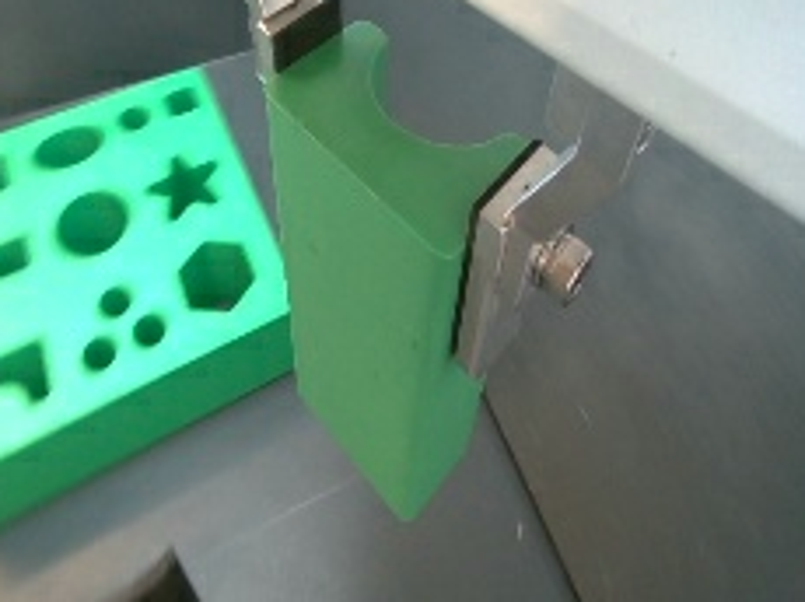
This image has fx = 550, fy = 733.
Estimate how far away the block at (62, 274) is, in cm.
37.3
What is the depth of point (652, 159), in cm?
32.3
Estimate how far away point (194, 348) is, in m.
0.34
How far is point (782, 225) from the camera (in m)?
0.27
